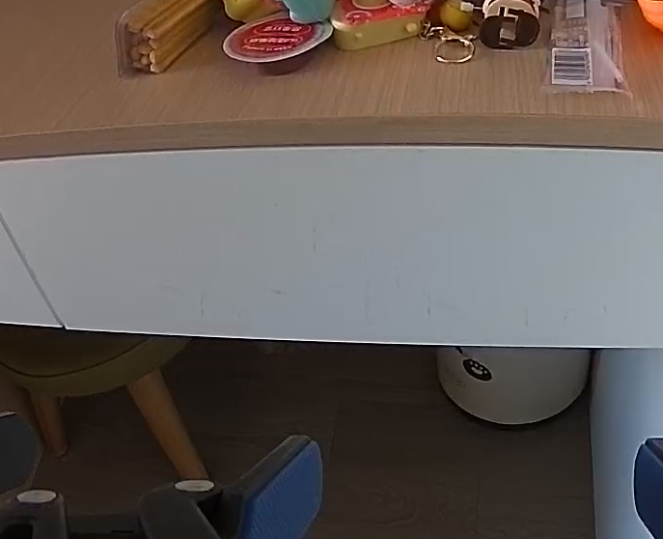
- the spot at (x=25, y=129)/the spot at (x=400, y=522) farther from lens: The spot at (x=400, y=522).
- depth reading for the spot at (x=402, y=494): 1056 mm.
- nearer the camera, the spot at (x=33, y=152) or the spot at (x=329, y=426): The spot at (x=33, y=152).
- distance camera to the spot at (x=395, y=491): 1061 mm.
- the spot at (x=222, y=428) z-depth: 1187 mm.
- point-to-point distance the spot at (x=400, y=522)–the spot at (x=25, y=129): 816 mm.
- the spot at (x=395, y=491) ↔ the spot at (x=222, y=428) distance: 316 mm.
